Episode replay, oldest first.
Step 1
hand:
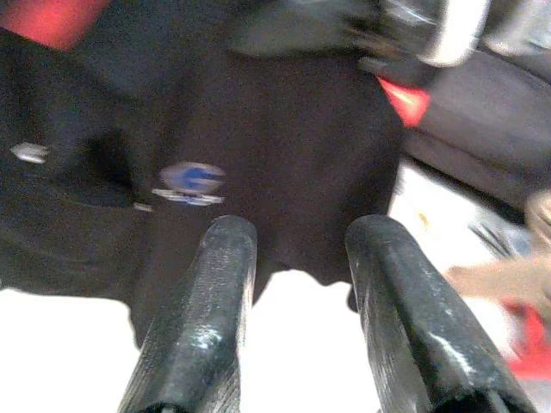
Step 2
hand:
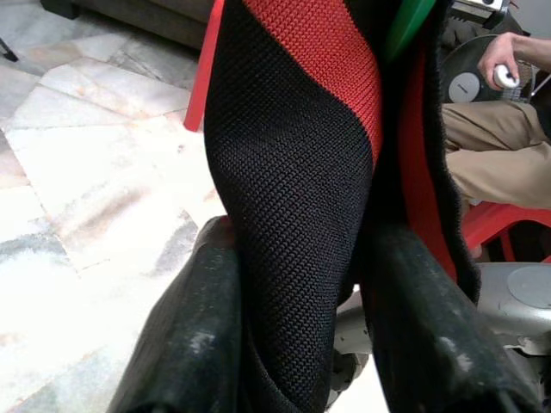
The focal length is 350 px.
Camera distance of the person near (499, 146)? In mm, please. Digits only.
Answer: 961
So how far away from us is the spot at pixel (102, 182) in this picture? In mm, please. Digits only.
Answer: 952
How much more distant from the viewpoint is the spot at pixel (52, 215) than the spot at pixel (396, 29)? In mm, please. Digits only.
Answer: 783
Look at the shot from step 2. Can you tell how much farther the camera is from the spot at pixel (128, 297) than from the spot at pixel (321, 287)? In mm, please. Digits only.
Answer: 735
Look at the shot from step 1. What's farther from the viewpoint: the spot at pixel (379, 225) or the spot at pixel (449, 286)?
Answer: spot at pixel (379, 225)
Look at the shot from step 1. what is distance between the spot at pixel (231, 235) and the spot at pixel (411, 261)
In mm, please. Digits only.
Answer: 40
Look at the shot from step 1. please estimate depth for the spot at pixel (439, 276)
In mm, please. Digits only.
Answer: 66
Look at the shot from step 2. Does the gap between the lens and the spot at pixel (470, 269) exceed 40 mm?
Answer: yep
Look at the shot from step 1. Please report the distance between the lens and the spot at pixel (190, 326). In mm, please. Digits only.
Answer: 56
